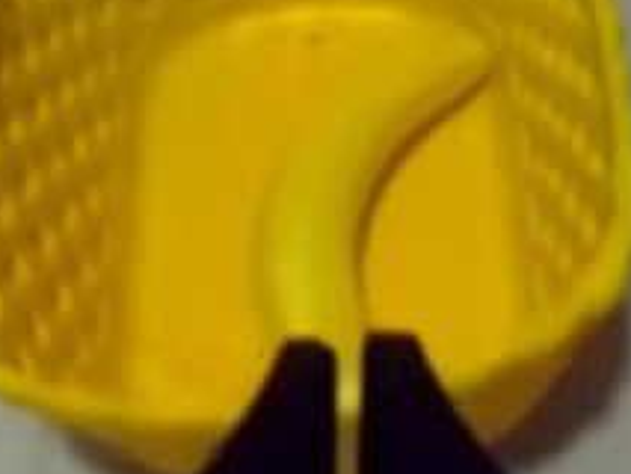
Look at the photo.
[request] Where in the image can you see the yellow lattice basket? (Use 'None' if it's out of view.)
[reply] (x=63, y=45)
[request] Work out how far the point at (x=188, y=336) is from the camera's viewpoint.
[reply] 37.3 cm
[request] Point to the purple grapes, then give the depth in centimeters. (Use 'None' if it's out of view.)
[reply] None
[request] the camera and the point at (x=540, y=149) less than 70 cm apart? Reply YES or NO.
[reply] YES
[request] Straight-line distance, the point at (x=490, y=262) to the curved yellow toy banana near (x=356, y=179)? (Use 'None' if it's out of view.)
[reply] 5.3 cm
